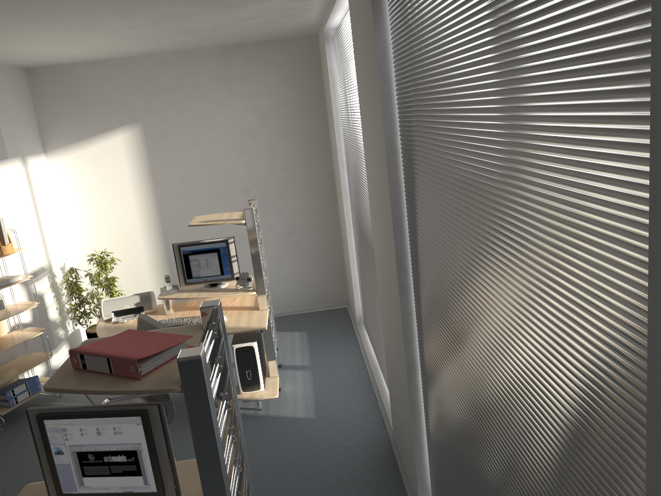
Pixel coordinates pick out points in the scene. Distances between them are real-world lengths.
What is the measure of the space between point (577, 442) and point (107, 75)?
5883 mm

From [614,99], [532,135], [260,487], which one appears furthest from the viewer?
[260,487]

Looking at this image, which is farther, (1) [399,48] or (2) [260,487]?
(2) [260,487]

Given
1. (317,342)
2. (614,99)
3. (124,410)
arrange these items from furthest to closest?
(317,342)
(124,410)
(614,99)

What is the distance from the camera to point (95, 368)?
6.20ft

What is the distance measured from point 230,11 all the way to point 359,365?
3.07 meters

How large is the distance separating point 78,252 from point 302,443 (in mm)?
3669

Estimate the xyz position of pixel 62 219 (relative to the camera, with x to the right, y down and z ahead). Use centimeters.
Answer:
(-289, -30, 618)

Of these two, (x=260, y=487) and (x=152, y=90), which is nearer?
(x=260, y=487)

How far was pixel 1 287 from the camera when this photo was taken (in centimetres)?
474

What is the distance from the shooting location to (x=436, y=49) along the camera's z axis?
6.02 ft

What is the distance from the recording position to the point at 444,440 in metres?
2.56

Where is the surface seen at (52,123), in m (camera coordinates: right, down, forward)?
(-2.89, -1.30, 5.94)

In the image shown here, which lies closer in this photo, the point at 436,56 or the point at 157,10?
the point at 436,56

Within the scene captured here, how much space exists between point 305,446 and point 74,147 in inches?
160

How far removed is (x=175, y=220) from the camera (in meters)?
6.27

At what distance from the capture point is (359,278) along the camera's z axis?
5571 mm

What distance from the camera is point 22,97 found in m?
5.68

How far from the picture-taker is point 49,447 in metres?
2.07

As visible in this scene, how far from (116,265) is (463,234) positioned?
5.31m

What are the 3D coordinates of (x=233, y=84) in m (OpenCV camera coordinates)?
(-1.01, -1.71, 5.99)

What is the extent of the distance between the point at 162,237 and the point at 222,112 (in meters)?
1.51

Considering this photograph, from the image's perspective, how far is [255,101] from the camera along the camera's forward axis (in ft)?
19.8
